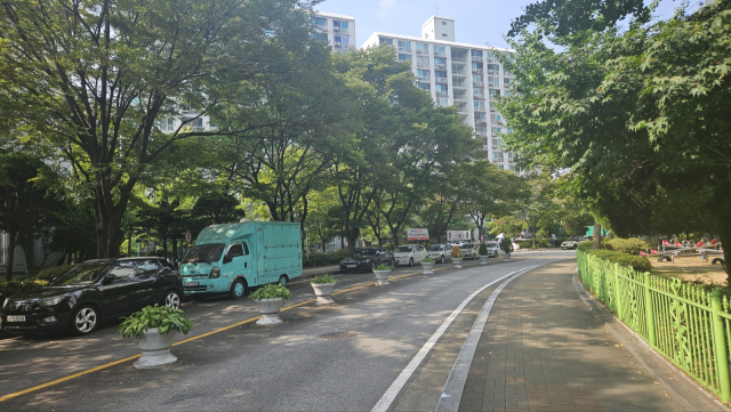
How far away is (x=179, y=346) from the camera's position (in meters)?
7.75

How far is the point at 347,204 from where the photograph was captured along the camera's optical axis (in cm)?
3189

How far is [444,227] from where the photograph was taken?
43375 millimetres

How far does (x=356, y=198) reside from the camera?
32.0m

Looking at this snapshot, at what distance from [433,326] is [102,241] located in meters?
12.3

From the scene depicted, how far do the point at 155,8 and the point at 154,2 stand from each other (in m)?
0.16

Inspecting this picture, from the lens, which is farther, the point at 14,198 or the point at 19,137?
the point at 14,198

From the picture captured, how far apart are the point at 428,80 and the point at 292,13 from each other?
217 feet

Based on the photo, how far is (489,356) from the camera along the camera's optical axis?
20.9ft

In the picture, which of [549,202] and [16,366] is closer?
[16,366]

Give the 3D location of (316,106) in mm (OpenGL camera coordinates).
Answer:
(-2006, 4107, -17719)

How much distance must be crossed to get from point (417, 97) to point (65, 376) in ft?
92.8

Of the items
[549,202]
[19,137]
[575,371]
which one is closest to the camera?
[575,371]

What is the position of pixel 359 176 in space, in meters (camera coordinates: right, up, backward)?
(-0.40, 1.91, -27.56)

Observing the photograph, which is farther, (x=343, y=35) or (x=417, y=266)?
(x=343, y=35)

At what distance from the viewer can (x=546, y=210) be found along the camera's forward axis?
44250 millimetres

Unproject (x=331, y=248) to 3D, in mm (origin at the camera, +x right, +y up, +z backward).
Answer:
(-5148, -6456, -65500)

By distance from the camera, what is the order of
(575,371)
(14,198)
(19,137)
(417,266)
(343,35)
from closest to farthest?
(575,371), (19,137), (14,198), (417,266), (343,35)

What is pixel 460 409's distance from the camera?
14.7 feet

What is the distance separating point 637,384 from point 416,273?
18.7 meters

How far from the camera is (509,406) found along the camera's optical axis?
176 inches

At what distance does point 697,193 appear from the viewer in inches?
365

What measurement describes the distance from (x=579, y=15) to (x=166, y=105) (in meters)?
14.9
